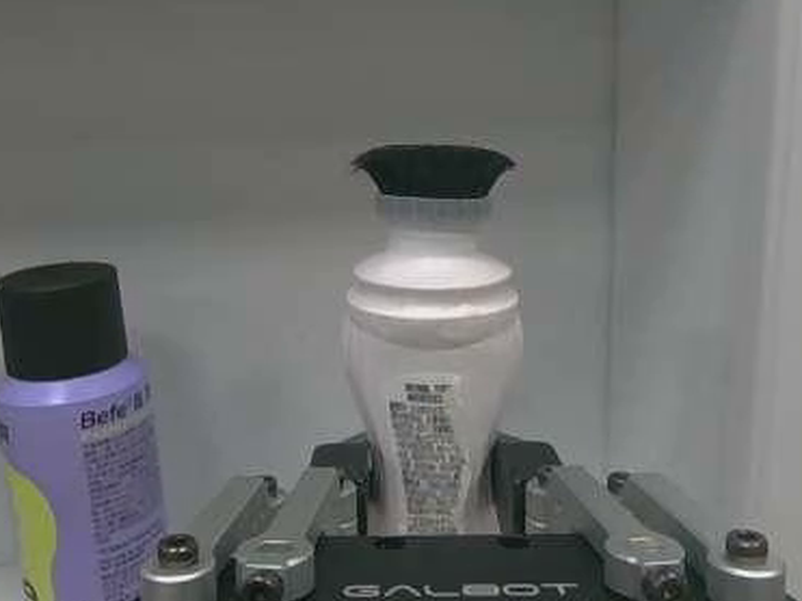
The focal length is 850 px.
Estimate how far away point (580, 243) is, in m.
0.322
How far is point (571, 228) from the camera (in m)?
0.320
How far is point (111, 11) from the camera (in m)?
0.278
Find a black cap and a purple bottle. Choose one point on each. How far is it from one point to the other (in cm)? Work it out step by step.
Black cap: pixel (61, 310), depth ≈ 23.4 cm
Purple bottle: pixel (74, 416), depth ≈ 23.4 cm
Gap in the image plane ≈ 3.0 cm
Depth gap = 23.4 − 23.4 = 0.0 cm
Distance = √(gap in the image plane² + depth gap²) = √(3.0² + 0.0²) = 3.0 cm
